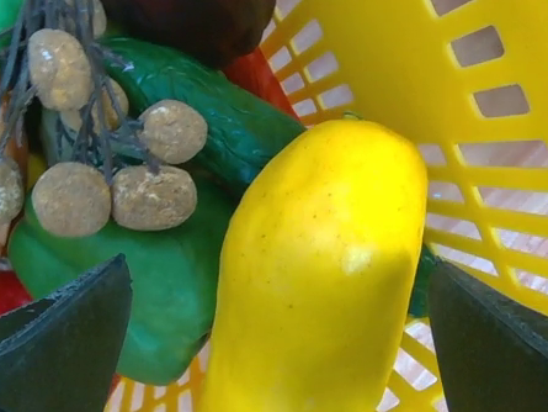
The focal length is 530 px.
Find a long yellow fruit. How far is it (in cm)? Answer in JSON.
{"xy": [319, 255], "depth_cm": 14.1}
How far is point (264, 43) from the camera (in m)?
0.29
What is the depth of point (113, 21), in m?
0.20
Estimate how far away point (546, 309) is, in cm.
16.7
